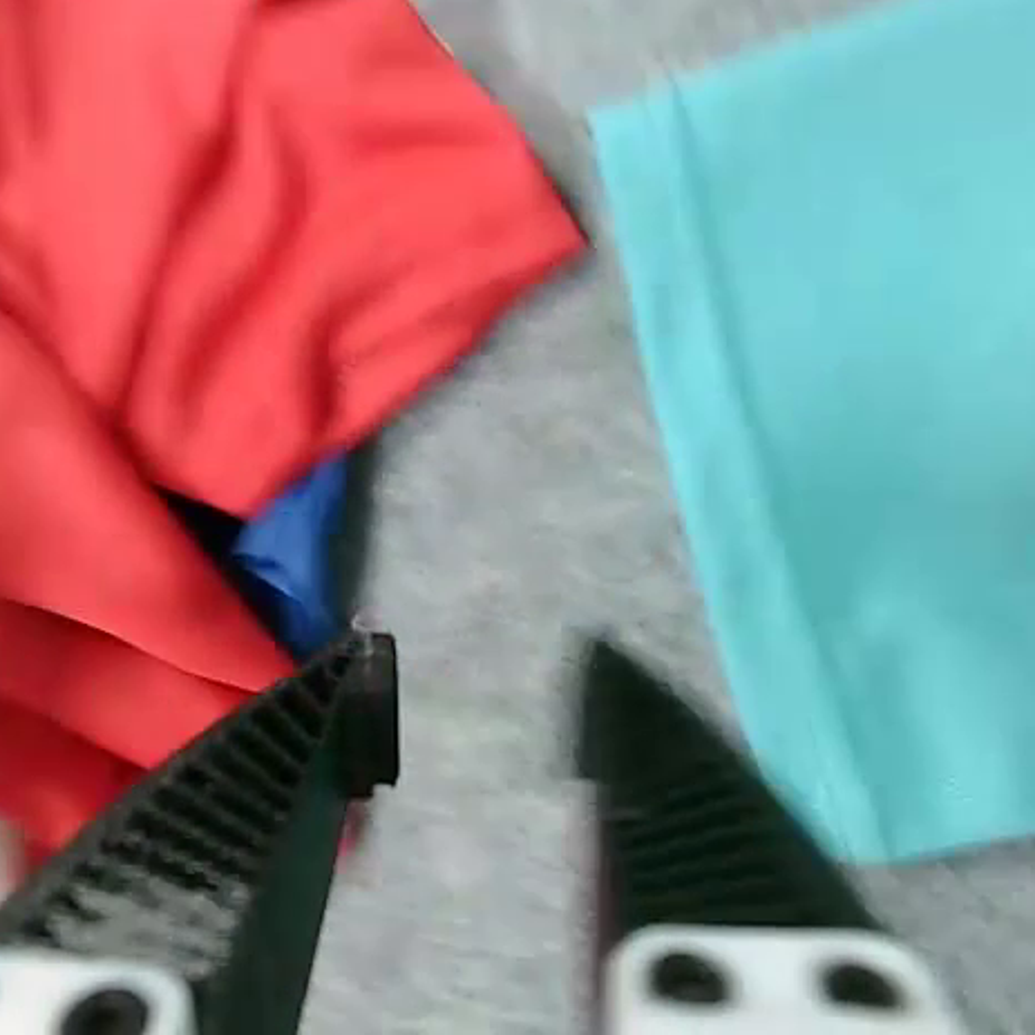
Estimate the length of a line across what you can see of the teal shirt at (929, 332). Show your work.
Real size ~ 16.0 cm
Edge pixels: (874, 10), (1015, 837)
Size in pixels = sqrt((1015 - 874)**2 + (837 - 10)**2) = 839 px
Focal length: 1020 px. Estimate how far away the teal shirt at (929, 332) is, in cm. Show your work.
Depth = focal length * real size / size in pixels = 1020 * 16.0 / 839 = 19.5 cm
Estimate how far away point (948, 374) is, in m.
0.193
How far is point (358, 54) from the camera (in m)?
0.215
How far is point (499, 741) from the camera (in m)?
0.222
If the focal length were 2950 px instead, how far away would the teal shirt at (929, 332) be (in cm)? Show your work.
Depth = focal length * real size / size in pixels = 2950 * 16.0 / 839 = 56.3 cm
